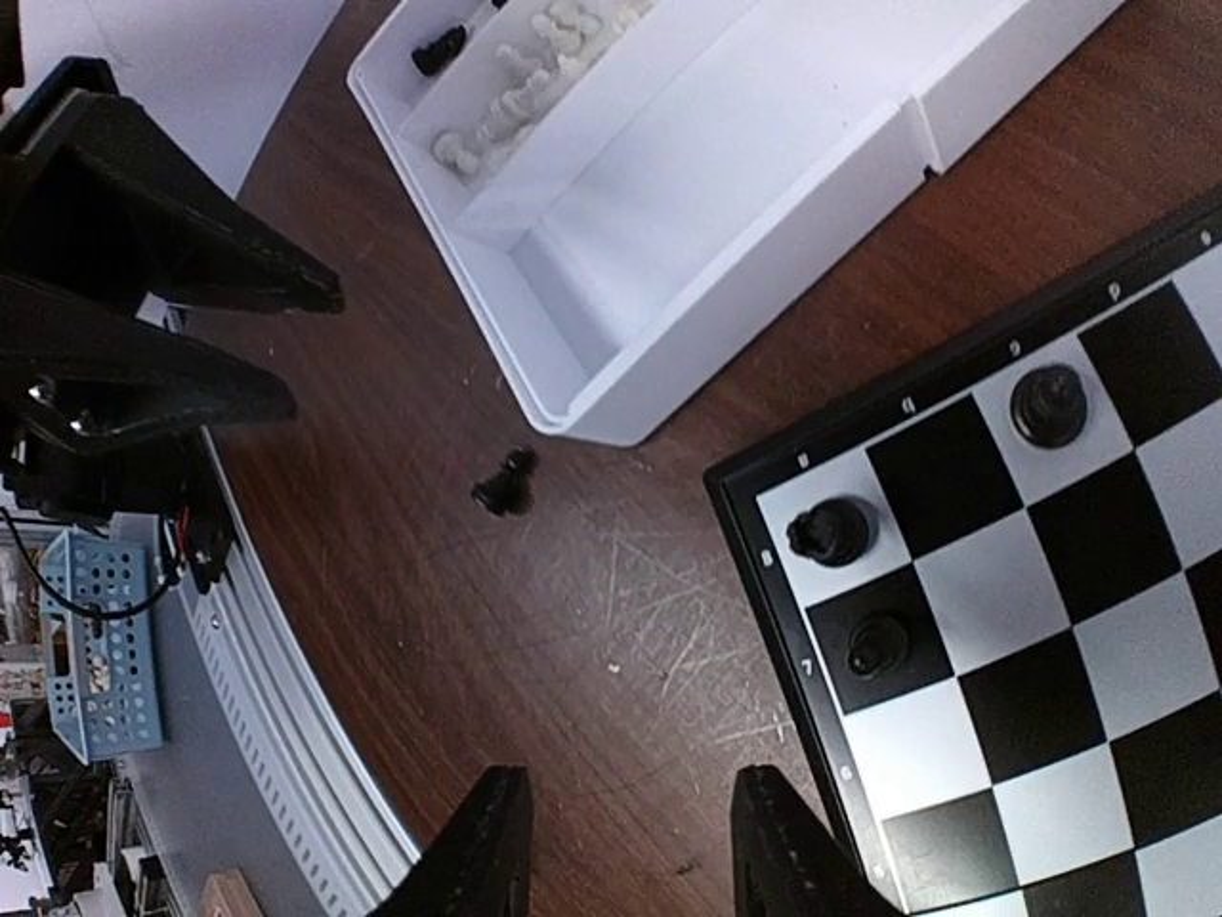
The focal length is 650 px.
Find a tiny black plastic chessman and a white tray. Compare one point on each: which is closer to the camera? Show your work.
Tiny black plastic chessman: pixel (503, 495), depth ≈ 24.4 cm
White tray: pixel (694, 186), depth ≈ 21.1 cm
Depths: 21.1 < 24.4
Closer: white tray
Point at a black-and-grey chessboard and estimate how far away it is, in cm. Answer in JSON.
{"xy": [1028, 768], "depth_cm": 12.5}
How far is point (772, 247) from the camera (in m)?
0.159
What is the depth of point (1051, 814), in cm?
11.9
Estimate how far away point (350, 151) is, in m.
0.355
